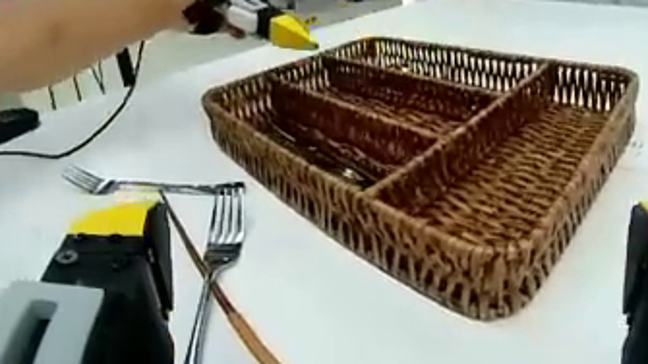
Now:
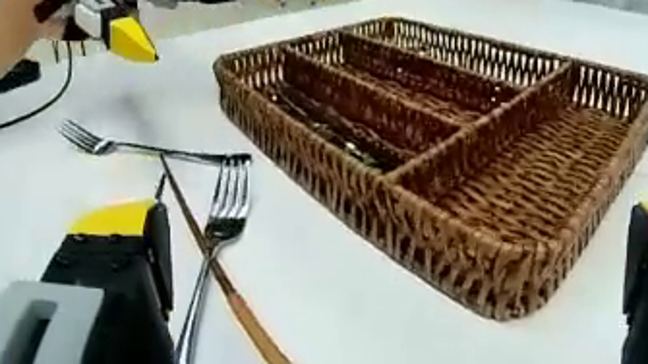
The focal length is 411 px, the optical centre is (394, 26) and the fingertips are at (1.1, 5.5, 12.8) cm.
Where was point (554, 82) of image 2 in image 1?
[532, 84]
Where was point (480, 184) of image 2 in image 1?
[463, 192]
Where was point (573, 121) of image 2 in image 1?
[555, 120]
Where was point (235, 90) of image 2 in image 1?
[224, 122]
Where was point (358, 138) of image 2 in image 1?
[346, 158]
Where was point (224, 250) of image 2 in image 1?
[223, 273]
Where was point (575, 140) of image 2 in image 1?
[557, 139]
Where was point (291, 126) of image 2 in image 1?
[276, 152]
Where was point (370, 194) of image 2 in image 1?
[353, 210]
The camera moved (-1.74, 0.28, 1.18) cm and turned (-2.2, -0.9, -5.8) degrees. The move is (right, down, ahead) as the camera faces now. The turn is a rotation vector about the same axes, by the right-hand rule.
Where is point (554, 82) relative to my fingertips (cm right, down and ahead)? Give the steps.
Same point in image 1: (532, 84)
Lens distortion: too large to triangulate
Estimated depth ≈ 33.5 cm
Right of the camera ≈ 13.9 cm
Down from the camera ≈ 4.9 cm
From the fingertips = (right, down, depth) - fingertips = (13.9, 4.9, 33.5) - (1.1, 5.5, 12.8) = (12.8, -0.6, 20.7) cm
Would the fingertips close on that exact spot? no
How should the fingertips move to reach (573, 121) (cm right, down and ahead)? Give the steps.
Same point in image 1: (555, 120)
Lens distortion: too large to triangulate
Estimated depth ≈ 33.7 cm
Right of the camera ≈ 16.1 cm
Down from the camera ≈ 8.5 cm
From the fingertips = (right, down, depth) - fingertips = (16.1, 8.5, 33.7) - (1.1, 5.5, 12.8) = (15.0, 3.0, 20.9) cm
Would the fingertips close on that exact spot? no
